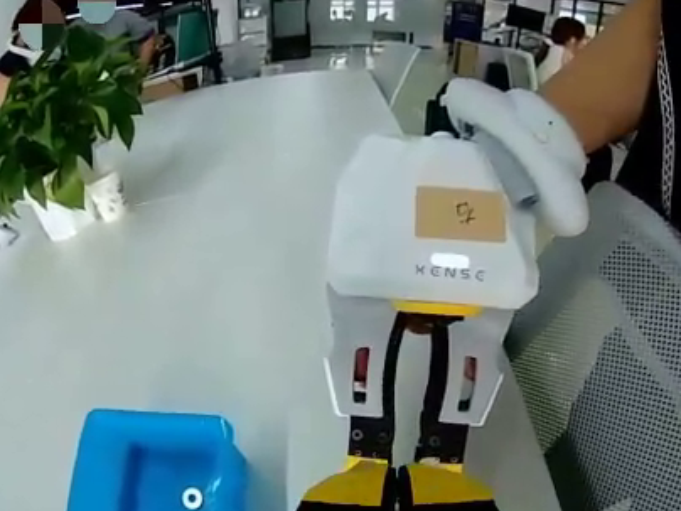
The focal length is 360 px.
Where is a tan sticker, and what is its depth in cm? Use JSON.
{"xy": [472, 215], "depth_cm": 9.3}
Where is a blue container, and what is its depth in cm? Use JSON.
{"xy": [157, 489], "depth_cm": 18.8}
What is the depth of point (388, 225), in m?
0.097
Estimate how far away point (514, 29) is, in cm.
338.8
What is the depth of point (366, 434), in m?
0.164
